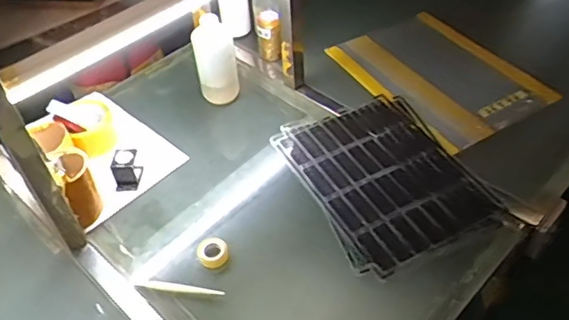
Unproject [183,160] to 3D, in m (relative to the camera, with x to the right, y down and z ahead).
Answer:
(-0.180, 0.001, 0.945)

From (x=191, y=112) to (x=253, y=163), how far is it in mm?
190

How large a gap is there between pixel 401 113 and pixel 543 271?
0.37 m

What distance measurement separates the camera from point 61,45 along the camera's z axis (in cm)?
68.7

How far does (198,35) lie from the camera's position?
950 mm

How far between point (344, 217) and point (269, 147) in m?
0.21

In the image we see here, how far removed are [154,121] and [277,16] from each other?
32.3 centimetres

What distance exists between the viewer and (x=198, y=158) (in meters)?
0.95

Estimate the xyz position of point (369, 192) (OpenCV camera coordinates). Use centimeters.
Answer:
(13.8, 5.3, 86.5)

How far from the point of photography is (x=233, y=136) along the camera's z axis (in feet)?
3.39

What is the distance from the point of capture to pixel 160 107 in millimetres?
1036

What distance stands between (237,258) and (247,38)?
0.61 meters

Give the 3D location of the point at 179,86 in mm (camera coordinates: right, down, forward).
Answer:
(-203, -142, 1033)

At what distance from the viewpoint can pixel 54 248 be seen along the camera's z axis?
816 millimetres

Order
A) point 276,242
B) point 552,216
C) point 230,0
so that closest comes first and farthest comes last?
1. point 276,242
2. point 552,216
3. point 230,0

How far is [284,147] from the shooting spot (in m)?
0.97

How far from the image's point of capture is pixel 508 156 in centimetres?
94.3

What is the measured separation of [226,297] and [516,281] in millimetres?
522

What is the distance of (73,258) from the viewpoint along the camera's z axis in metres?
0.79

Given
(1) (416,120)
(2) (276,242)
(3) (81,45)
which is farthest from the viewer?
(1) (416,120)

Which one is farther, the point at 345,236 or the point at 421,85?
the point at 421,85

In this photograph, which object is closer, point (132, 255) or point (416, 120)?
point (132, 255)
